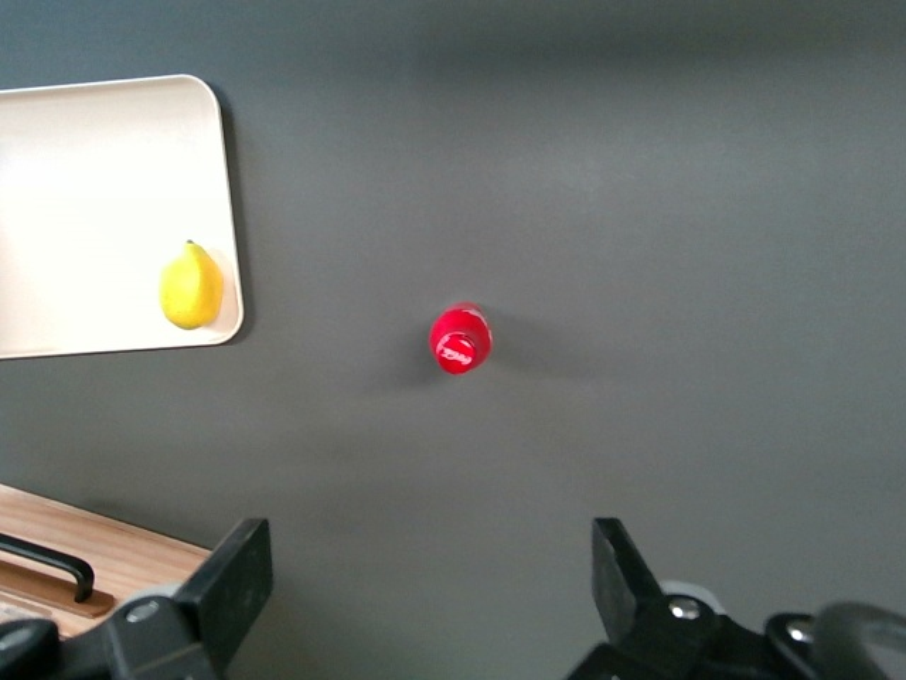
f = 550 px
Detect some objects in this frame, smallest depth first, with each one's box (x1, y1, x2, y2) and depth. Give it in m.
1. red bottle: [429, 302, 493, 374]; 0.403 m
2. yellow pear: [159, 239, 224, 330]; 0.513 m
3. white tray: [0, 75, 243, 358]; 0.545 m

